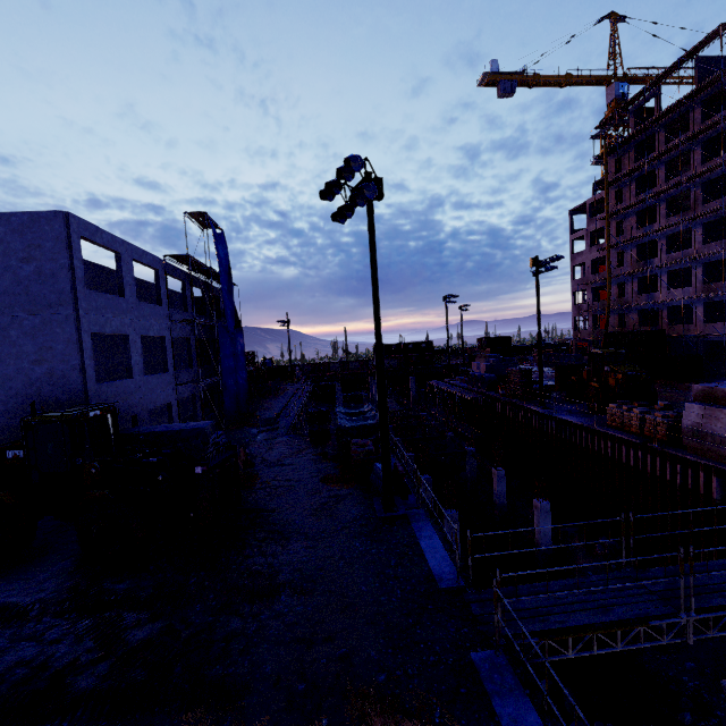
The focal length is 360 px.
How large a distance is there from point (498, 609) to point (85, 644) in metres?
8.45

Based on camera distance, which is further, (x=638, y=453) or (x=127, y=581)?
(x=638, y=453)

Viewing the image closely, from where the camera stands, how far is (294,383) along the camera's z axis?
186ft

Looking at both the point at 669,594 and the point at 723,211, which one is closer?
the point at 669,594

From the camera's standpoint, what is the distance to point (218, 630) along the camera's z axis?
769 cm

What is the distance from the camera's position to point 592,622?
7223 millimetres

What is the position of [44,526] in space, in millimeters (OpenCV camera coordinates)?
(-11477, 5913, 13094)

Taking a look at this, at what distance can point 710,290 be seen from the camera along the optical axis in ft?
121

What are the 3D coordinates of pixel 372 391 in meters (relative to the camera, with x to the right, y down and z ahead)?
(1.42, 4.26, 53.44)

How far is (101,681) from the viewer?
6.67 m

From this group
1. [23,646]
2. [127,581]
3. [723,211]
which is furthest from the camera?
[723,211]

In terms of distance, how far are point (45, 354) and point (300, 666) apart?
15031 mm

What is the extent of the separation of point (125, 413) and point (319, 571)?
519 inches

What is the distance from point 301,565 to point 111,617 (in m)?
4.34

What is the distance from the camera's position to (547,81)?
6078 centimetres

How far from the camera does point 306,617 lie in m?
7.87

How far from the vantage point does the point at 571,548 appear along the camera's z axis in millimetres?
19984

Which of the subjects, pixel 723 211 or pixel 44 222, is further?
pixel 723 211

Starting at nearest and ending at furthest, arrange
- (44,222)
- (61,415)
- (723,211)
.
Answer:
(61,415)
(44,222)
(723,211)

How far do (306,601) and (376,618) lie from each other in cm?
170

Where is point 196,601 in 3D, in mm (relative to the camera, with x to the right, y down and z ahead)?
(-3916, 5627, 8555)

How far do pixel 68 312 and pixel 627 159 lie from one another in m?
59.5

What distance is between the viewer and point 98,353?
2186 centimetres
